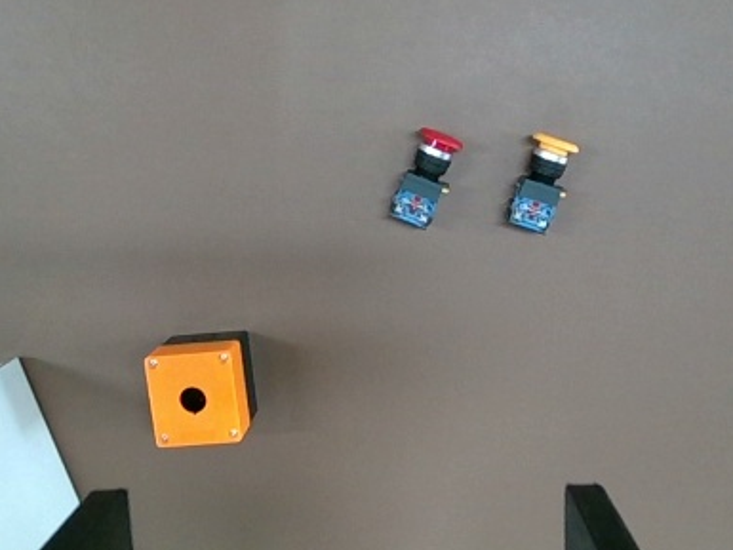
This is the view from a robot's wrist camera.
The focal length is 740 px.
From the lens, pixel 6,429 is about 628 millimeters away.
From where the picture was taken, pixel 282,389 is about 667 millimeters away.
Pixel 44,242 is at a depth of 656 millimeters.
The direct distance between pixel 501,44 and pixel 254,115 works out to 215 millimeters.
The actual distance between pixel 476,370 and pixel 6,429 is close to 398 millimeters.
